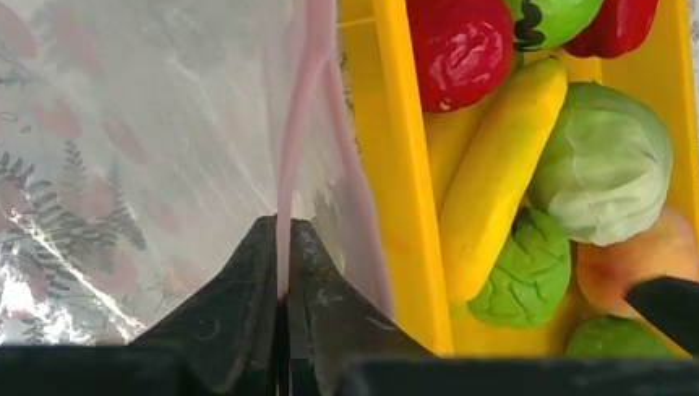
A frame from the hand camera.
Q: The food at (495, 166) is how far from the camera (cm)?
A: 37.2
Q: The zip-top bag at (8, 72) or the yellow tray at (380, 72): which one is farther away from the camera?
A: yellow tray
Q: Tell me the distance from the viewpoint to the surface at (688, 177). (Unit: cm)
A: 48.2
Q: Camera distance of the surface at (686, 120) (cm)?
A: 47.4
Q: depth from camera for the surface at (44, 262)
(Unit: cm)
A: 30.7
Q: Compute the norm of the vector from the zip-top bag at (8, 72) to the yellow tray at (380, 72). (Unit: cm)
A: 17.7
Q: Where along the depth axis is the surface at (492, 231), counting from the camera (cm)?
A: 37.1
